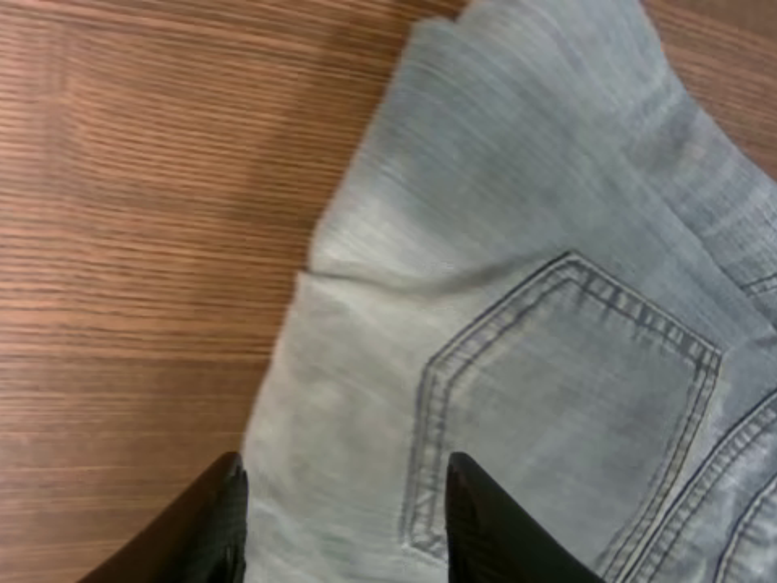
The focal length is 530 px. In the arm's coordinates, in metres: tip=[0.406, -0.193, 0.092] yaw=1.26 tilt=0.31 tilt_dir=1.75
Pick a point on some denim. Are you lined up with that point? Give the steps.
Denim: at (578, 313)
Going straight down, the gripper lands at: (270, 301)
Offset right in the image ≈ 0.132 m
Offset up in the image ≈ -0.015 m
Image right, in the arm's axes = (cos(yaw), sin(yaw)) = (cos(1.26), sin(1.26)) = (0.306, 0.952)
Image up, in the arm's axes = (-sin(yaw), cos(yaw)) = (-0.952, 0.306)
Move = offset right × image right + offset up × image up = 0.132 × (0.306, 0.952) + (-0.015) × (-0.952, 0.306) = (0.055, 0.121) m
Goal = tip + move = (0.406, -0.193) + (0.055, 0.121) = (0.461, -0.072) m
Length of the move = √(0.055² + 0.121²) = 0.133 m
Lined up (within 0.02 m)? 0.133 ≥ 0.02, so no
